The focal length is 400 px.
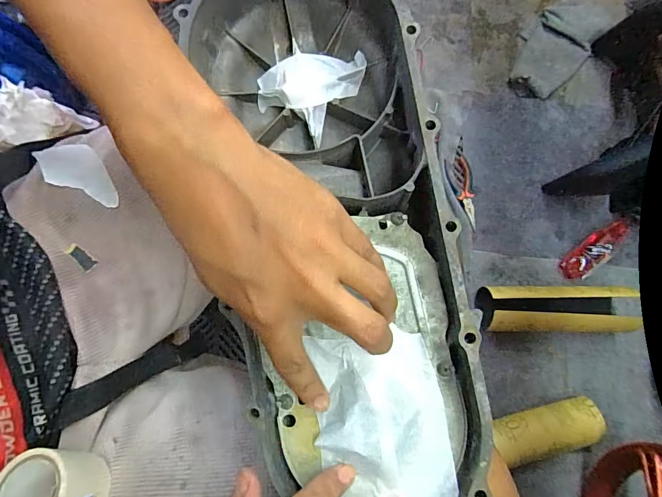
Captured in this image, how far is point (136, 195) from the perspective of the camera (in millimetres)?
343

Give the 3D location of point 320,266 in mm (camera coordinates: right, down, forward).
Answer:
(-5, 9, 204)

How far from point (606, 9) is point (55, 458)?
120.5 centimetres

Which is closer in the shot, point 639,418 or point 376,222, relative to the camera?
point 376,222

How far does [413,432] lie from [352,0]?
31.6cm

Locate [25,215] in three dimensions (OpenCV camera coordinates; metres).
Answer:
(-0.251, -0.027, 0.332)

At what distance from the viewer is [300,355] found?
0.750 feet

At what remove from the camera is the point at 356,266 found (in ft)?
0.702

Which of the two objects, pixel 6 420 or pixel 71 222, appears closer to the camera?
pixel 6 420

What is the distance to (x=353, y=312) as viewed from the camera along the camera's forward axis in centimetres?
20.8

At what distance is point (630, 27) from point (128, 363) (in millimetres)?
1061

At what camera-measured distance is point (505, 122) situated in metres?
0.864

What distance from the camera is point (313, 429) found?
0.847 feet

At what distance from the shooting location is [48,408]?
28.3cm

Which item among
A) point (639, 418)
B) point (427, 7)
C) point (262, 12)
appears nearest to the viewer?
point (262, 12)

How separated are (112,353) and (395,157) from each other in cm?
28.1

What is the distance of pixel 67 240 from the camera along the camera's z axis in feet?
1.116

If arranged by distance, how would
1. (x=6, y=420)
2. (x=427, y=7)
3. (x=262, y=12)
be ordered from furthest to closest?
1. (x=427, y=7)
2. (x=262, y=12)
3. (x=6, y=420)

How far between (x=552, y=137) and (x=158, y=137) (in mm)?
895

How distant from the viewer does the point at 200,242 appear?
0.196m

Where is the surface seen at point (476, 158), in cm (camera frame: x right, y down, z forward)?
(30.7, -18.9, 85.0)

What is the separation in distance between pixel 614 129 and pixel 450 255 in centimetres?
84.5
